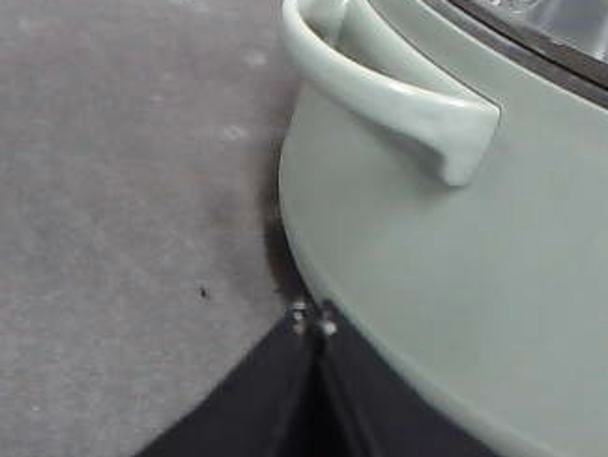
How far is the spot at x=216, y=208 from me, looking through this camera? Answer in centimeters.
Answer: 35.2cm or so.
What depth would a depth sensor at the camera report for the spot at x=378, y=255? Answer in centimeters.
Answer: The spot at x=378, y=255 sits about 25.7cm away.
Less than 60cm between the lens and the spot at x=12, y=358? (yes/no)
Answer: yes
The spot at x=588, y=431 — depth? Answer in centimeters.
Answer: The depth is 23.6cm.
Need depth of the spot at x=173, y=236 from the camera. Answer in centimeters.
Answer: I'd estimate 33.2cm.
